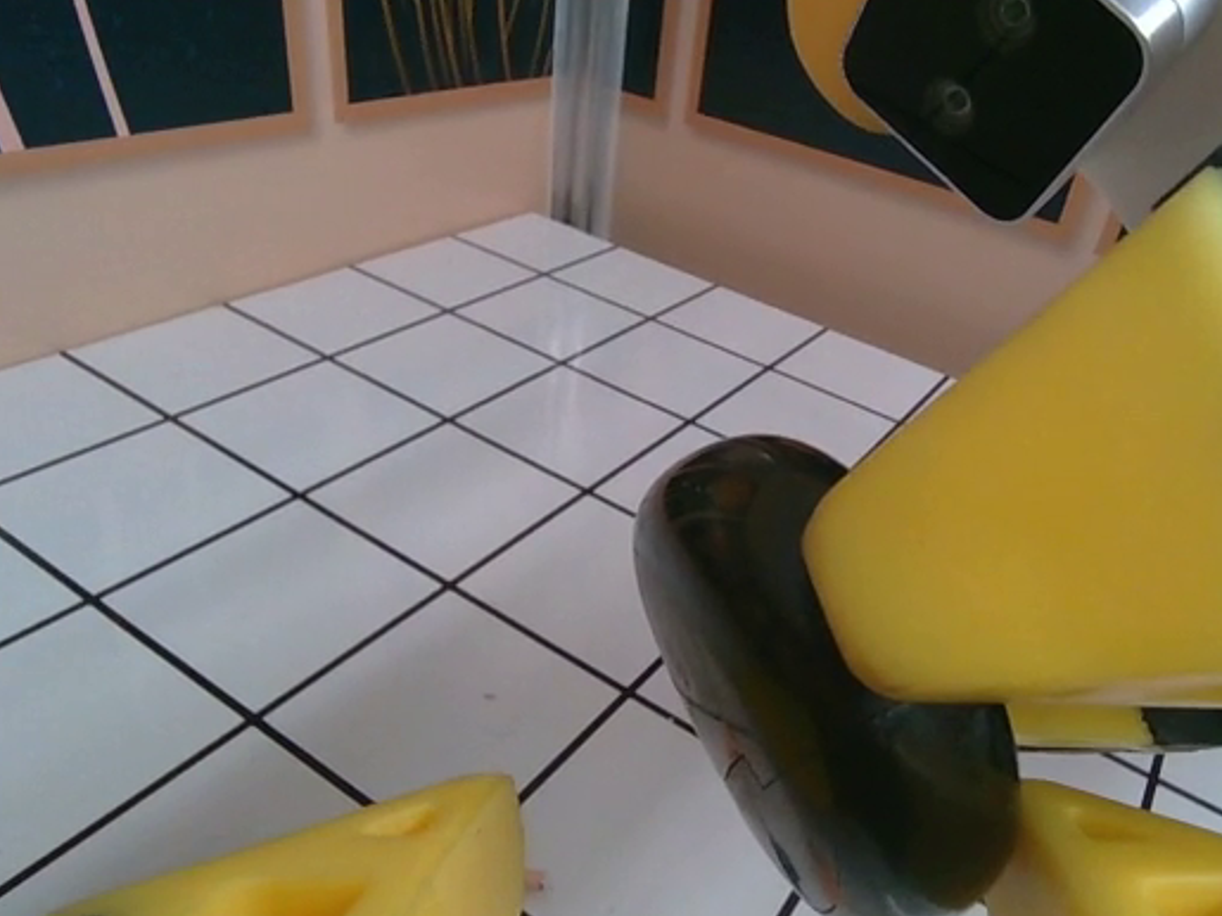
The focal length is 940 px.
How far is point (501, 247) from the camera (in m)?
0.75
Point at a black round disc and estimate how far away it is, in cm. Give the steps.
Location: (779, 691)
Endpoints: (674, 465), (967, 905)
Size in the image = √((967 - 674)² + (905 - 465)²) = 529 px
Physical size ≈ 4.5 cm
Distance = focal length × physical size / size in the image = 940 × 4.5 / 529 = 8.0 cm
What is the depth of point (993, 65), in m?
0.14
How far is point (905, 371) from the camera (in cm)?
68.1
